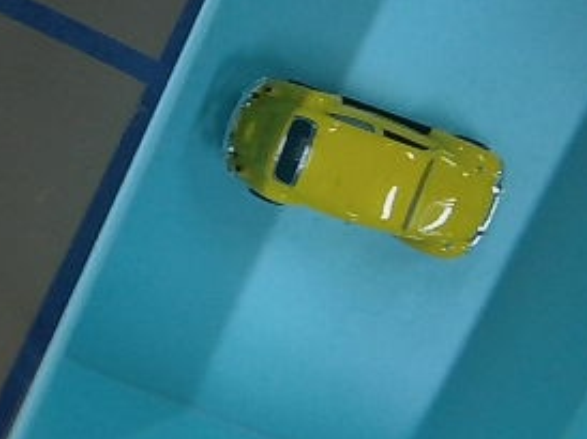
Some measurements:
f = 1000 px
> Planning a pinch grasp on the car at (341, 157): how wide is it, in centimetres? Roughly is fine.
5 cm
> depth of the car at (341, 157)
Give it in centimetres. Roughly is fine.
36 cm
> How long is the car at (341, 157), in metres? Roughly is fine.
0.11 m
